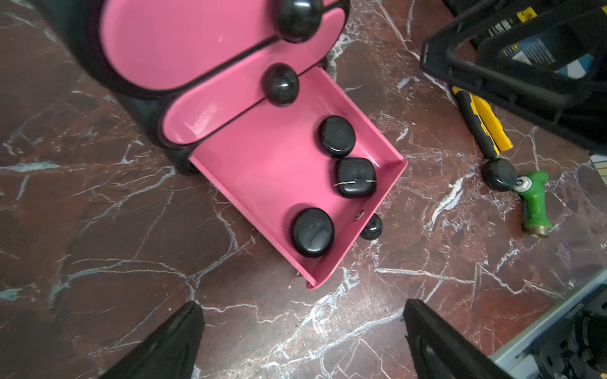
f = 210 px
### What's the approach-axis offset to the bottom drawer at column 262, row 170 from the fingertips? (in metres) Reply in plain English.
I'd say 0.16 meters.

### How far does the black knob sit from the gripper fingertips? (in metres) Reply in plain English.
Around 0.14 meters, I'd say.

### Looking at this frame, should the TCP go left to align with the bottom drawer? (Y/N)
Y

